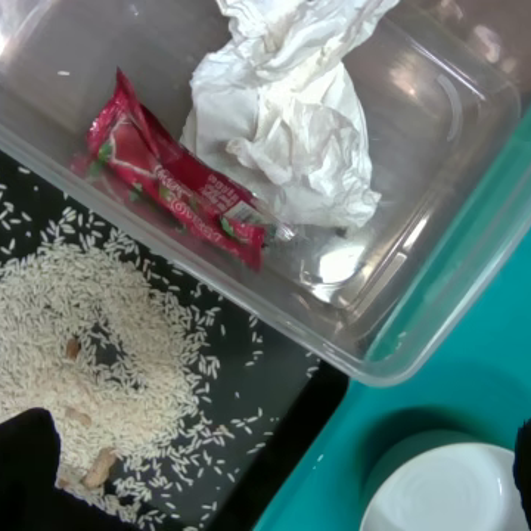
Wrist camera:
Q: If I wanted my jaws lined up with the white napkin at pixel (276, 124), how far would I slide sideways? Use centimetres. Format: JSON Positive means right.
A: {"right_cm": -0.7}
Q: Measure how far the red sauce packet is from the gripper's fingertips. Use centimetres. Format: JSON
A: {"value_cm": 20.7}
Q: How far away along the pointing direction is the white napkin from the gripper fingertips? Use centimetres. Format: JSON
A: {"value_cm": 18.9}
